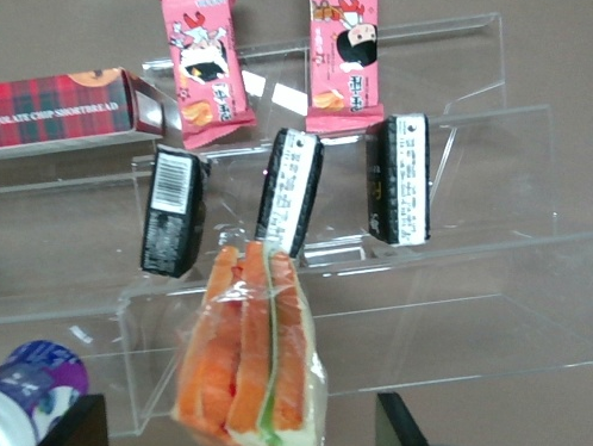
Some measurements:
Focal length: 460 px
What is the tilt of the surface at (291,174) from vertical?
84°.

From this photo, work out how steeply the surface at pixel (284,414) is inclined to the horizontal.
40°.

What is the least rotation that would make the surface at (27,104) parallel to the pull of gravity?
88°.

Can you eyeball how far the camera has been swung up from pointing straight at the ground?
5°.

